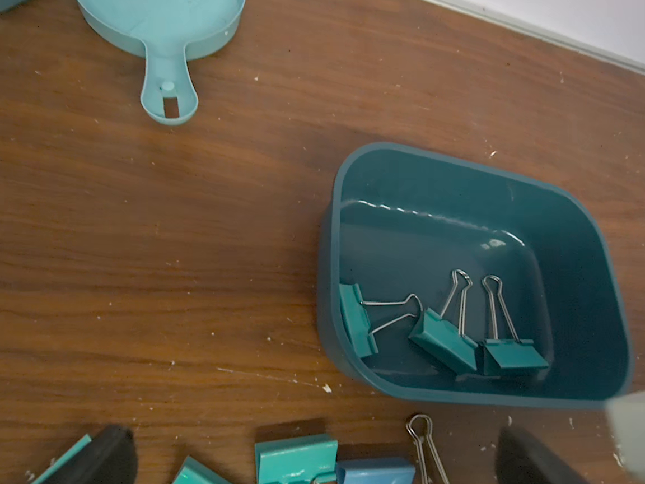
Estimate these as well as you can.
To center the gripper on the light-teal dustpan at pixel column 161, row 1, go left or right? Use a full sentence.

From the hand's current position, the light-teal dustpan at pixel column 161, row 1 is to the left.

For alignment with the teal binder clip at pixel column 295, row 464, how should the TCP move sideways and vertically in the tool frame? Use a full sentence.

In its own frame, the gripper should go toward the teal binder clip at pixel column 295, row 464 by 9 millimeters left and 153 millimeters down.

sideways + vertical offset from gripper axis to the light blue clip at pixel column 374, row 482
Use a full sentence.

Centering the claw on the light blue clip at pixel column 374, row 482 means moving it 43 millimeters right and 173 millimeters down.

